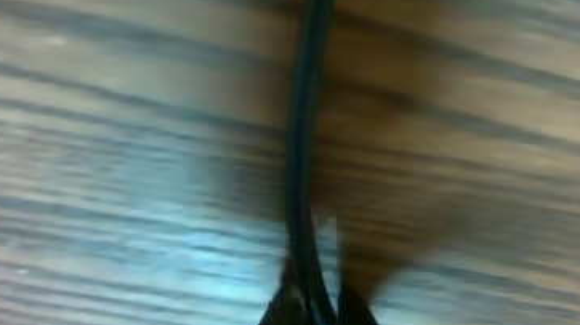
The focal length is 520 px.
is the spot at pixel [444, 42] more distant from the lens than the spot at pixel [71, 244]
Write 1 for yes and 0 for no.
0
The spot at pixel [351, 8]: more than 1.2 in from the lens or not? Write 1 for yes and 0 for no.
1
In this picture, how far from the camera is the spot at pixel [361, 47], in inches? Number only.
2.9
